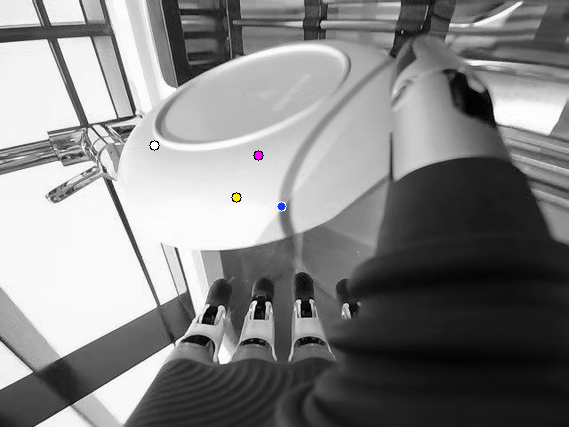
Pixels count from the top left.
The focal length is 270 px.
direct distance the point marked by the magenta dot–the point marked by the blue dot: 2.5 centimeters
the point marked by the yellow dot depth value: 11.0 centimeters
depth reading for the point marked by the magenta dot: 11.5 centimeters
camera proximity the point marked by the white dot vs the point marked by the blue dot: the point marked by the blue dot
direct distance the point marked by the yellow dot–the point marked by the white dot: 6.3 centimeters
